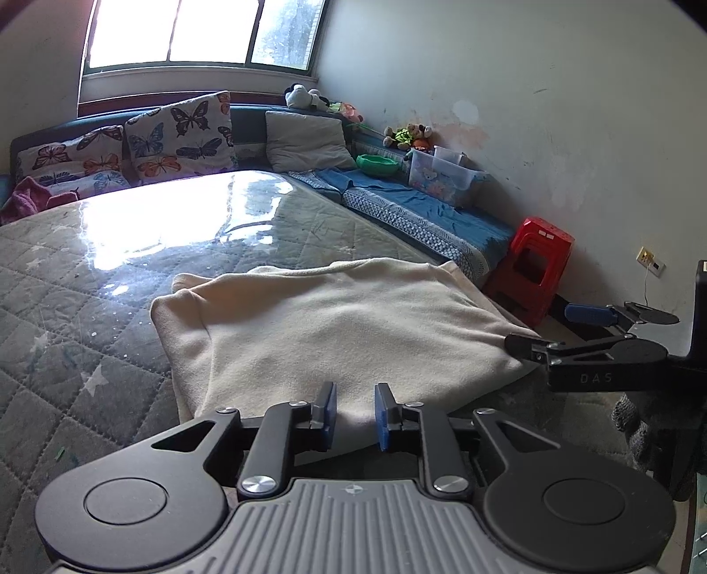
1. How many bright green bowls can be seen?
One green bowl
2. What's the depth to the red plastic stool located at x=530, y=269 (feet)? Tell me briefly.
It's about 5.2 feet away.
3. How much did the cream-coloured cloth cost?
Can't tell from the photo
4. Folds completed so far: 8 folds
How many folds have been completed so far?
So far, 8 folds have been completed.
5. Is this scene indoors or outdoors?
Indoors
